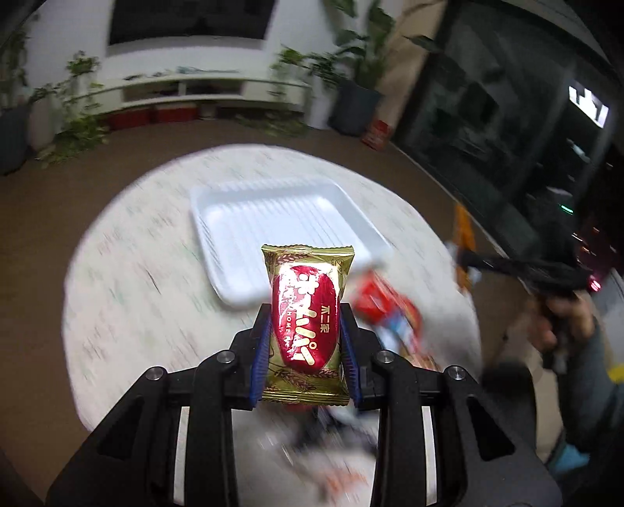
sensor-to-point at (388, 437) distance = 0.05 m
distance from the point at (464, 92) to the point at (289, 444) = 3.00 m
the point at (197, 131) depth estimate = 1.51 m
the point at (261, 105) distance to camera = 1.77 m
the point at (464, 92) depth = 1.74 m
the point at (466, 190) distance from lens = 2.06 m
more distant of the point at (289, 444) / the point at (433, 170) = the point at (433, 170)
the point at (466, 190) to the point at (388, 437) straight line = 2.70 m
